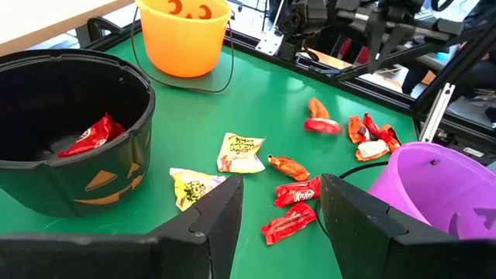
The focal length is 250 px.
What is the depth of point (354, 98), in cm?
63.1
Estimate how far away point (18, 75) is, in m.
0.275
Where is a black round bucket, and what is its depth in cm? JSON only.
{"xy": [64, 85], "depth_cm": 31.2}
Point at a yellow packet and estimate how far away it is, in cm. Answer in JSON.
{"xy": [195, 183], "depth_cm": 34.0}
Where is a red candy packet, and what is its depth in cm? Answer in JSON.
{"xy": [105, 130], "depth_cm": 32.8}
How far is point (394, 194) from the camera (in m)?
0.273
